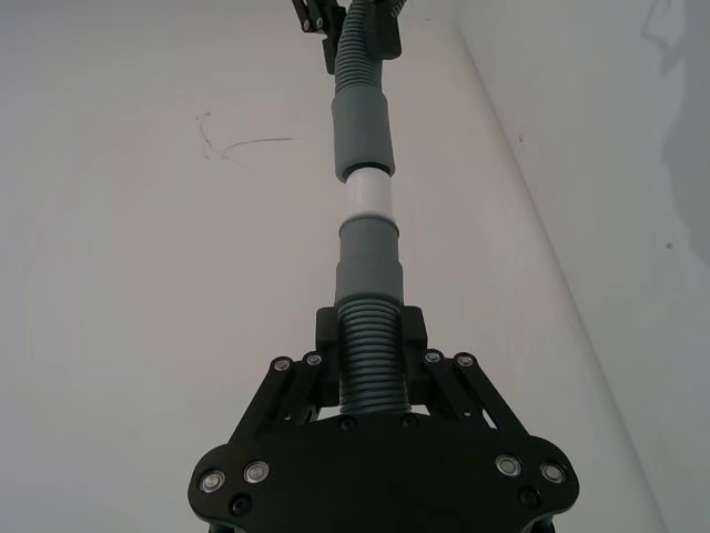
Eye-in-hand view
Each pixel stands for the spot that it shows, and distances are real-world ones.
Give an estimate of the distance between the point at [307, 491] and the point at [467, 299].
About 39.0cm.

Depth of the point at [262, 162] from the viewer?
About 55.2cm.

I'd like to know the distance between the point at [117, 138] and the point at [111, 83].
About 9.9cm.

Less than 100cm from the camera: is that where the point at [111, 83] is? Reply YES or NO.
YES.

